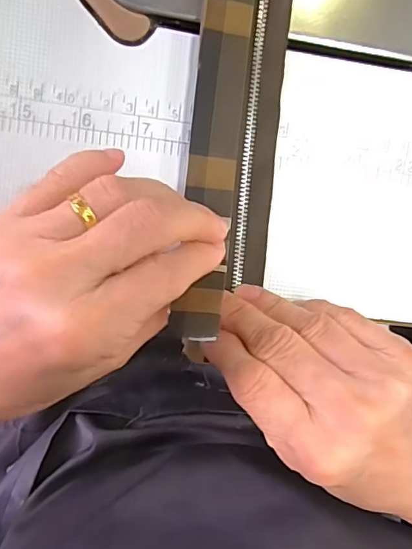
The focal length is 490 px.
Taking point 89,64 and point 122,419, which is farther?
point 122,419

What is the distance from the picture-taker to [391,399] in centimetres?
17.4

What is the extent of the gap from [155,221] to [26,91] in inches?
3.96

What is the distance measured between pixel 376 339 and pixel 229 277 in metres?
0.072

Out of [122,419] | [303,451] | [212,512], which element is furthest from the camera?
[122,419]

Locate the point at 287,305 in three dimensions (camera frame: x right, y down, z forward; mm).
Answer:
(36, 14, 215)

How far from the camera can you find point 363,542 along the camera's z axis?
21.1 cm

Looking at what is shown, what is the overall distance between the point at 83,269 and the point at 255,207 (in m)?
0.098

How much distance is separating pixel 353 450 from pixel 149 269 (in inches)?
3.76

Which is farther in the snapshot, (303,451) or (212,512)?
(212,512)

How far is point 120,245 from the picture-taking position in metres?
0.166

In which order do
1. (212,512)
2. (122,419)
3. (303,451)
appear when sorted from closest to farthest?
(303,451), (212,512), (122,419)

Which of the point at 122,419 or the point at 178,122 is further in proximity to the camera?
the point at 122,419

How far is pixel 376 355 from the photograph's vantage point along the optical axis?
0.188m

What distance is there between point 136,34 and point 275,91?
67 millimetres

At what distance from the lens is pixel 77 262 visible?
16.1 cm

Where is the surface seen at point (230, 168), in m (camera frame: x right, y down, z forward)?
(0.011, -0.047, 0.223)

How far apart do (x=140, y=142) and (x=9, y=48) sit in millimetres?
67

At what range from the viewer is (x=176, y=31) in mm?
229

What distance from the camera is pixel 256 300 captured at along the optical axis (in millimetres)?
221

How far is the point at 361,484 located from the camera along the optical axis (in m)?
0.181

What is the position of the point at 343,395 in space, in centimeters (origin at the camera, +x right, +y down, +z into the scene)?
(5.0, 4.4, 17.5)

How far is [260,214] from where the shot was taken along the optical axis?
232 mm
